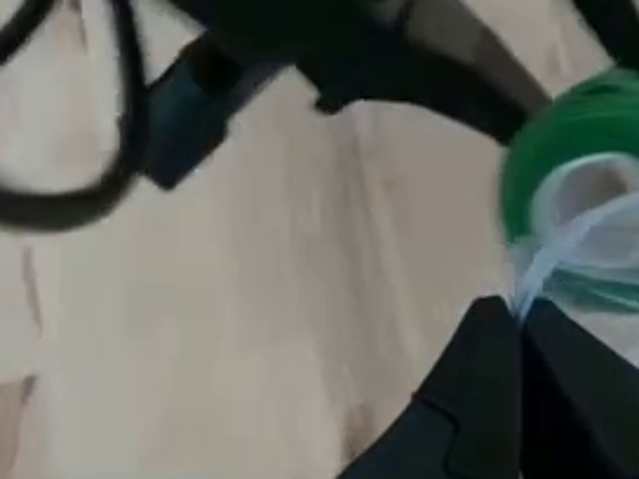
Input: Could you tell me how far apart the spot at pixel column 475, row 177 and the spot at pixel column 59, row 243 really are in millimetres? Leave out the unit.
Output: 199
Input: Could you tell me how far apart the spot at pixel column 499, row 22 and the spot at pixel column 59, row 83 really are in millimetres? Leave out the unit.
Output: 217
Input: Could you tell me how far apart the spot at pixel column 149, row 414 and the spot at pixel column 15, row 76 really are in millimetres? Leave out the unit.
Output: 184
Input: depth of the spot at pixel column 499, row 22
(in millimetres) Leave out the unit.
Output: 316
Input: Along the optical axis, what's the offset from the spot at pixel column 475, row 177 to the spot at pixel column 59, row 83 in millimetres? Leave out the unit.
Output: 85
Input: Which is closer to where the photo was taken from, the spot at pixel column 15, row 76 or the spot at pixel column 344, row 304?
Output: spot at pixel column 344, row 304
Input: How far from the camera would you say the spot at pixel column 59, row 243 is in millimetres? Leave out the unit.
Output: 382
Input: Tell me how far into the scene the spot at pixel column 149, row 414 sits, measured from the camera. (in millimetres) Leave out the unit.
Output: 351
